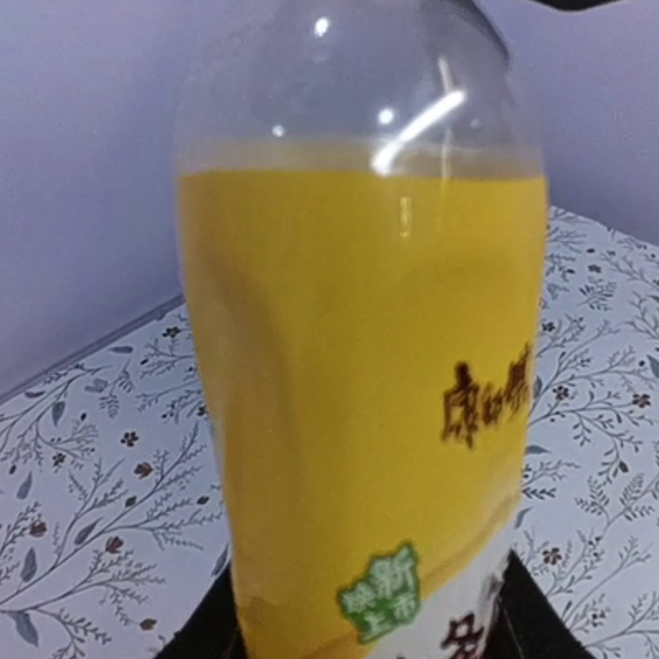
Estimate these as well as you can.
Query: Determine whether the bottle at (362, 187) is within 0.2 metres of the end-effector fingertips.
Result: yes
